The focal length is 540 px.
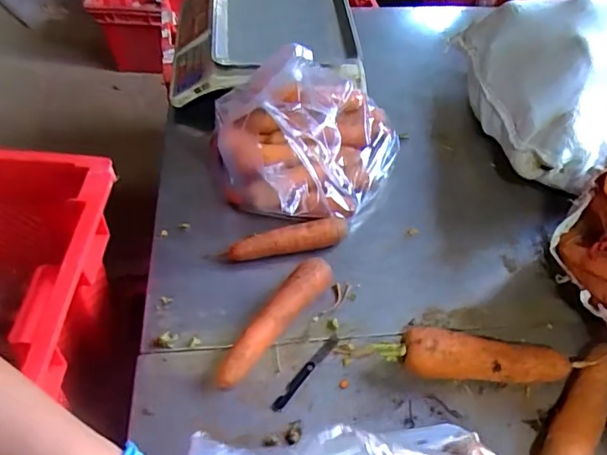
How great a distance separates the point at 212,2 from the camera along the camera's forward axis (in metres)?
0.937

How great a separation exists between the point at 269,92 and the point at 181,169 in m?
0.240

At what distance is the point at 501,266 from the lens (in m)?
0.755

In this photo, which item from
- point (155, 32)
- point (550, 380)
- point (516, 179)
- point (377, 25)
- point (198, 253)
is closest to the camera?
point (550, 380)

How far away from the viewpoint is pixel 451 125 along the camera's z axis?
0.954 m

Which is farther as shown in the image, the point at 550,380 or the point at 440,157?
the point at 440,157

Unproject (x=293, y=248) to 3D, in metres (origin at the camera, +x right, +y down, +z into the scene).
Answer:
(-0.013, 0.027, 0.718)

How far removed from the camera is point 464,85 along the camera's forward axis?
99.0 cm

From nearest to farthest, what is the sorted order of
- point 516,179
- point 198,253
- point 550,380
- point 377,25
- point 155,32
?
point 550,380 < point 198,253 < point 516,179 < point 377,25 < point 155,32

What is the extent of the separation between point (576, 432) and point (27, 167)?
0.718 meters

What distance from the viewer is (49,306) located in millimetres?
591

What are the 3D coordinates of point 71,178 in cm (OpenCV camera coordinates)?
(-30.2, -6.5, 70.6)

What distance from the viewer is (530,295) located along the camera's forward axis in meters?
0.722

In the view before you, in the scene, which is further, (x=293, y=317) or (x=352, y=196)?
(x=352, y=196)

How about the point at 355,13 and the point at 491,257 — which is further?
the point at 355,13

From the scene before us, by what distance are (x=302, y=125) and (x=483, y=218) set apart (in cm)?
30.8

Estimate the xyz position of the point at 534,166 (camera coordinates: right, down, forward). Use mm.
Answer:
(318, -85, 724)

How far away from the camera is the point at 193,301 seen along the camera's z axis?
691mm

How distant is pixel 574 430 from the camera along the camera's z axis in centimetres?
56.9

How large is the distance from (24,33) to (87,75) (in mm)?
390

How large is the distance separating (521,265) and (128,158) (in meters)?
1.751

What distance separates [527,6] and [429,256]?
0.466 metres

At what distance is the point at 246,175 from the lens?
0.744 metres
